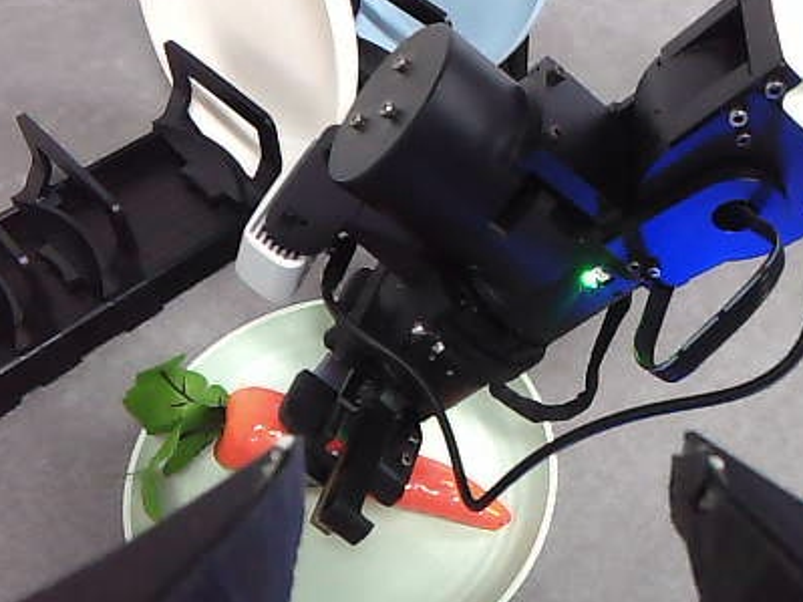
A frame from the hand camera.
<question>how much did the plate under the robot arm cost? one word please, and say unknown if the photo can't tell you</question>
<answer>unknown</answer>
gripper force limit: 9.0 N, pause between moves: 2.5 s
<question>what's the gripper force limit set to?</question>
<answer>9.0 N</answer>
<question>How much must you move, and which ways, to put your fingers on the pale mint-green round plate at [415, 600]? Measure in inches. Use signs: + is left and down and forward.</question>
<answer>1.4, 8.2, 9.1</answer>
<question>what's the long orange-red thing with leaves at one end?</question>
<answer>a carrot, maybe a toy one</answer>
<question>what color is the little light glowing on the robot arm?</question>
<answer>the little light is glowing green.</answer>
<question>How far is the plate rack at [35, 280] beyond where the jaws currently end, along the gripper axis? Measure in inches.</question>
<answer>14.2</answer>
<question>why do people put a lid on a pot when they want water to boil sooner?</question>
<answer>the lid traps heat and steam, so the water heats up faster.</answer>
